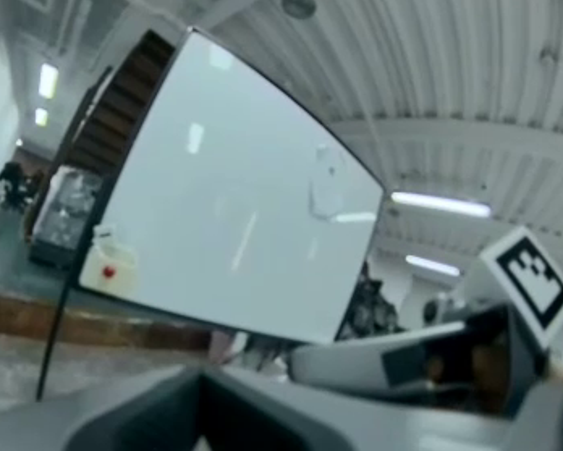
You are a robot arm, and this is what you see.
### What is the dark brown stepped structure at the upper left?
A staircase

### Does the point at (138, 337) fall at a range of less than 10 ft from the camera? (yes/no)
Yes

### camera to the tilted whiteboard at (224, 223) distance pls
(Unit: feet) Leave out the unit.
2.6

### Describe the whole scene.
This is an indoor space with a white corrugated ceiling and long bright lights, seen at a slant through a wide-angle lens. A board with a dark frame fills much of the middle, with stairs behind it on the left. Dark gripper parts show along the bottom, and a black and white square marker is at the right.

### Please give distance of the point at (41, 362) from the tilted whiteboard at (224, 223). (Unit: feet) Leave out the unit.
5.0

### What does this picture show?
It shows a large whiteboard in an indoor space, seen at an angle from a camera with gripper parts in the foreground.

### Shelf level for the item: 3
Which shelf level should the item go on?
The item should go on shelf level 3.

